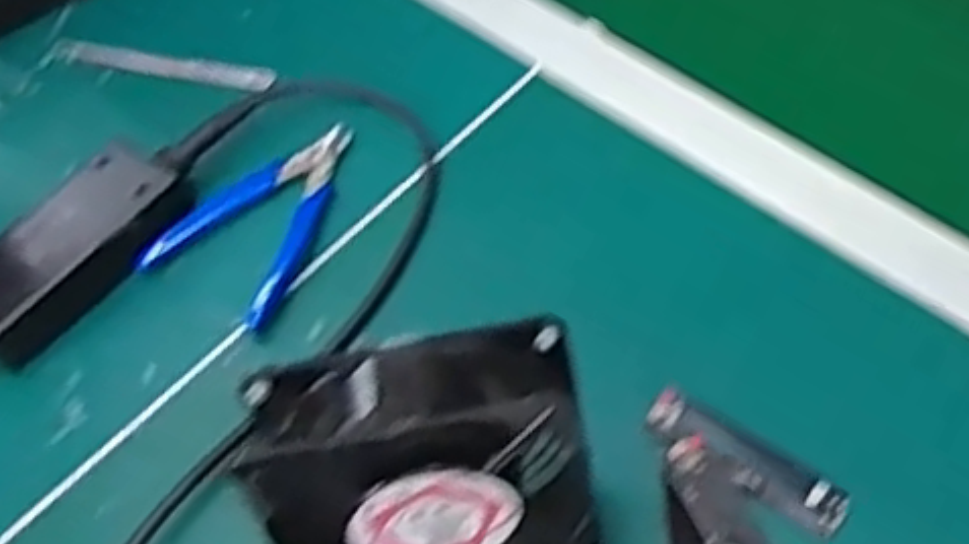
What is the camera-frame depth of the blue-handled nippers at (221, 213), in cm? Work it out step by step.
Edge pixels: (351, 138), (245, 317)
True size parallel to the image plane ≈ 10.8 cm
Size in pixels = √((351 - 245)² + (317 - 138)²) = 208 px
Focal length ≈ 1140 px
Distance = focal length · true size / size in pixels = 1140 · 10.8 / 208 = 59.2 cm
